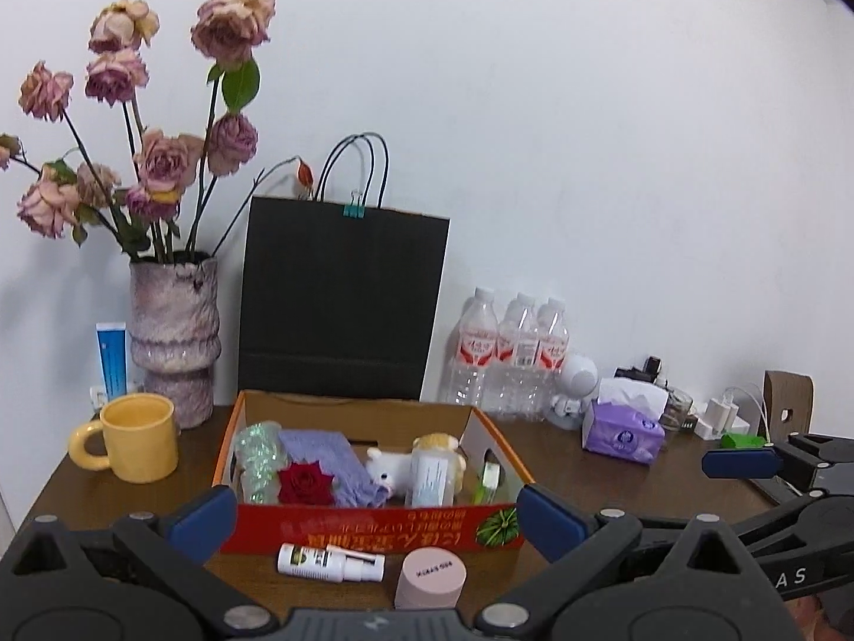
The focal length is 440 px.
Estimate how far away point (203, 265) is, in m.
0.53
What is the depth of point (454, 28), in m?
0.54
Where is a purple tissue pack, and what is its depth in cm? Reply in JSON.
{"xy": [624, 435], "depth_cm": 66.1}
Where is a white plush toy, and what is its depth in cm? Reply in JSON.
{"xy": [386, 469], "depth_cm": 50.5}
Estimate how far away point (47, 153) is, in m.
0.49
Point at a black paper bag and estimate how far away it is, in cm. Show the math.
Location: (344, 302)
Edges: (244, 258), (441, 270)
Apparent span = √((441 - 244)² + (270 - 258)²) = 197 px
Real span ≈ 25.5 cm
Distance = focal length · real span / apparent span = 440 · 25.5 / 197 = 57.0 cm
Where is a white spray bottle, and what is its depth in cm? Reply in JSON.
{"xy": [330, 563], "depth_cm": 37.8}
